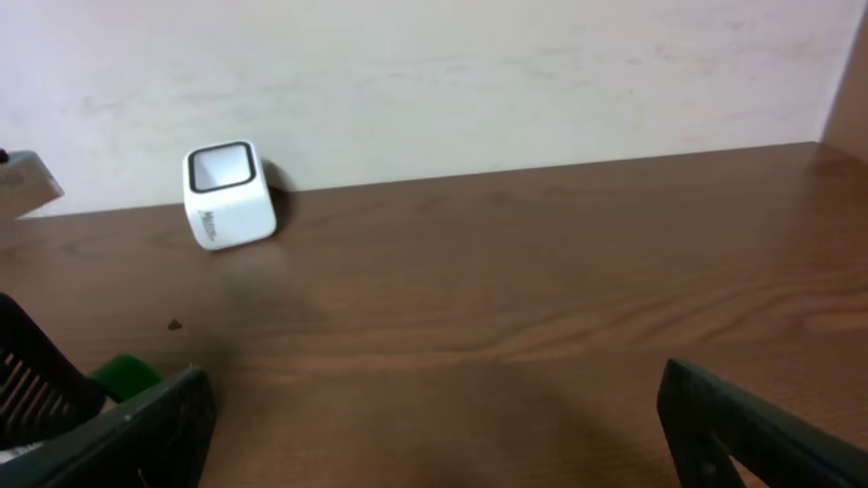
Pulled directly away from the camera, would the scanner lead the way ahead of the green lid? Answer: Yes.
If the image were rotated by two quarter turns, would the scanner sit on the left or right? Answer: Right.
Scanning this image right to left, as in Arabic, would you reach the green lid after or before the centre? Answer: After.
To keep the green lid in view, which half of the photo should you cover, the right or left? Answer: Right.
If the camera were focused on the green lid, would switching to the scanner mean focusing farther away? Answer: Yes.
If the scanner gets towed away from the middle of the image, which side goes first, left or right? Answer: Left.
